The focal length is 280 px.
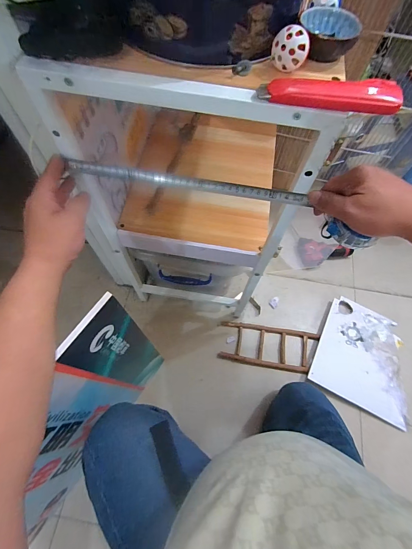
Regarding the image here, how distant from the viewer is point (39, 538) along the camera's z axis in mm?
683

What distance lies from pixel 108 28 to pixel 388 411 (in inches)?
42.51

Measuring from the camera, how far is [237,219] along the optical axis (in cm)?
65.7

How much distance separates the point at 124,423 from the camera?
49.9 centimetres

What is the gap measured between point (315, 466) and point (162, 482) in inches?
10.05

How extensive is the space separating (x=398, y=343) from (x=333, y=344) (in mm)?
218

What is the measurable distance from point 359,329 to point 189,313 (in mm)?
564

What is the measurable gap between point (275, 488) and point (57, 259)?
0.349 metres

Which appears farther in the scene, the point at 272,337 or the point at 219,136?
the point at 272,337

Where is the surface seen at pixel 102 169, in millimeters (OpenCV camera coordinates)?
(-146, -149, 396)

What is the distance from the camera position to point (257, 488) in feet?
0.982

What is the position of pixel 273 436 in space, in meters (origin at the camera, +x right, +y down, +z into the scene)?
(0.098, 0.235, 0.406)

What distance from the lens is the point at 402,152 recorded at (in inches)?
36.08

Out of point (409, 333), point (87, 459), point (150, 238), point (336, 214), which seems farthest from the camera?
point (409, 333)

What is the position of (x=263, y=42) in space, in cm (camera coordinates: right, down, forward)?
(5.9, -23.8, 28.8)

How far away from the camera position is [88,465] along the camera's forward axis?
0.474 m

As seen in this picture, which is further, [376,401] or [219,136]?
[376,401]

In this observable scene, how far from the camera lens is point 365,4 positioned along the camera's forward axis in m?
0.615

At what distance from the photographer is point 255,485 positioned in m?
0.304

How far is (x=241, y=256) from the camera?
0.590m

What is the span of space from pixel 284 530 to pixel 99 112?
614 millimetres

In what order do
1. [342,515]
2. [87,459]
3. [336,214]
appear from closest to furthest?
[342,515]
[336,214]
[87,459]

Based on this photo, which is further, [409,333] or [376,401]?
[409,333]
